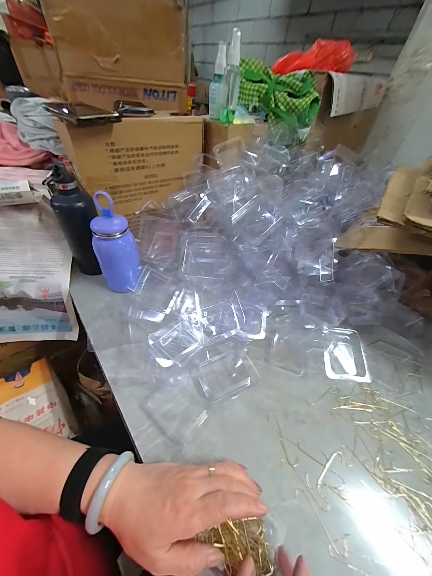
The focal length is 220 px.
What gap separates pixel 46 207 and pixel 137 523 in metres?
0.566

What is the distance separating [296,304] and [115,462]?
14.68 inches

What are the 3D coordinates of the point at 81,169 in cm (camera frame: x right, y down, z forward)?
(-27.0, -23.7, 43.5)

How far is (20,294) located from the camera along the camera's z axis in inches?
17.67

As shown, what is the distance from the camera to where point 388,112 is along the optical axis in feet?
2.335

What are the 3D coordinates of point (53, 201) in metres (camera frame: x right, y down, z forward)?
(-0.289, -0.154, 0.386)

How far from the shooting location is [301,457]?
283 mm

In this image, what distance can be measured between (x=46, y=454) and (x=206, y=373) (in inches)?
8.30

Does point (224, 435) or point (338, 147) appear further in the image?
point (338, 147)

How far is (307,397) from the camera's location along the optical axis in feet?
1.113

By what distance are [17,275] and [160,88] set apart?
2.002 feet

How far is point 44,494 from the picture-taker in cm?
21.9

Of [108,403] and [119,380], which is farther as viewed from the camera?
[108,403]

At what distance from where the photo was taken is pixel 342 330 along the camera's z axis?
408mm

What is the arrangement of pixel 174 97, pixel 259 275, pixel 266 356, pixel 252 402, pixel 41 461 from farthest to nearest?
pixel 174 97, pixel 259 275, pixel 266 356, pixel 252 402, pixel 41 461

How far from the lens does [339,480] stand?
0.270m

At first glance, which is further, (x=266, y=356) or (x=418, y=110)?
(x=418, y=110)

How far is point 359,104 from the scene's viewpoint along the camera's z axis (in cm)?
61.1

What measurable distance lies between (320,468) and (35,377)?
0.696 meters

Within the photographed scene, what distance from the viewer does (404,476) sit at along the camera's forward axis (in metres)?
0.279

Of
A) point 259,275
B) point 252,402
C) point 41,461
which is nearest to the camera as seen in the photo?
point 41,461

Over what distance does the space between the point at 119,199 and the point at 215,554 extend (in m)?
0.583

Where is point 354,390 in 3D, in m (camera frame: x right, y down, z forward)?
(0.224, 0.166, 0.352)
